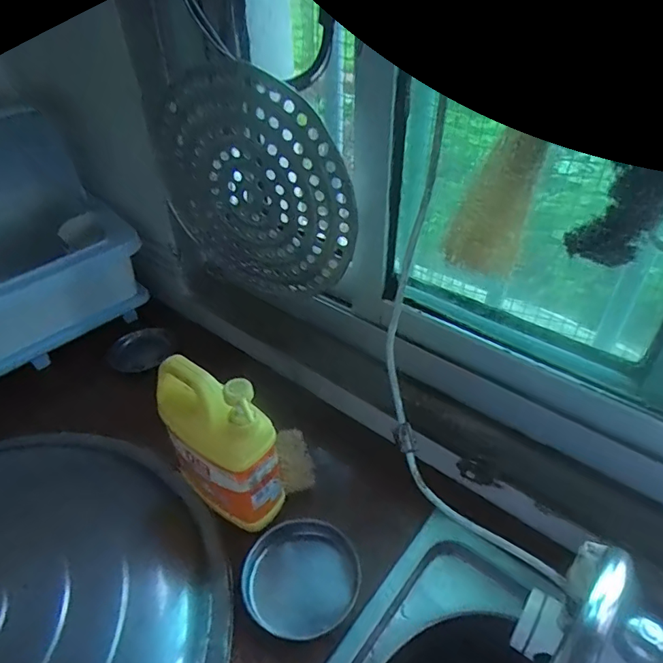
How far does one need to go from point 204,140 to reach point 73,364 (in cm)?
51.5

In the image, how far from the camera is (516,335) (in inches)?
21.51

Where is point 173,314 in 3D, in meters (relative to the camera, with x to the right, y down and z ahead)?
(-0.292, -0.031, 0.918)

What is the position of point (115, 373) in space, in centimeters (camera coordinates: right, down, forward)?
(-42.2, 8.2, 96.8)

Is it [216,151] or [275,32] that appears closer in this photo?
[216,151]

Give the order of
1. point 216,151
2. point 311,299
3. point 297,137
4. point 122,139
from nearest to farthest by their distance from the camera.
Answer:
point 297,137 < point 216,151 < point 311,299 < point 122,139

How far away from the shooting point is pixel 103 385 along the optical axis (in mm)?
971

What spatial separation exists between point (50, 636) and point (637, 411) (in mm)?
630

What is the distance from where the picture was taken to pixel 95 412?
1009 millimetres

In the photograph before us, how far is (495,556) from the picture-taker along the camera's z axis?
0.610 m

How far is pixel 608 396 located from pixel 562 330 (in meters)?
0.151

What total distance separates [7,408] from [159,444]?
14.35 inches

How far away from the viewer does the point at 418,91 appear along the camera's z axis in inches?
18.85

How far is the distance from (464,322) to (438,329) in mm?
39

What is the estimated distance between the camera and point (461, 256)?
1.259 ft

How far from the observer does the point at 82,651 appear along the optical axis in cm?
49.6

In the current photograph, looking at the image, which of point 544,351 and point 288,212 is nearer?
point 544,351

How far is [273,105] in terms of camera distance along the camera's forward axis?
519 millimetres

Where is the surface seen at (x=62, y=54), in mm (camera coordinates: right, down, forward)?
(-377, -389, 696)

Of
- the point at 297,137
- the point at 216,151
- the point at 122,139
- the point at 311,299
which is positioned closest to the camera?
the point at 297,137

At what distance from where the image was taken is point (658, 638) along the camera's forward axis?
0.421 meters

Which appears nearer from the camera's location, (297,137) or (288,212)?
(297,137)

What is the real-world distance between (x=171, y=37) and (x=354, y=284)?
376 millimetres
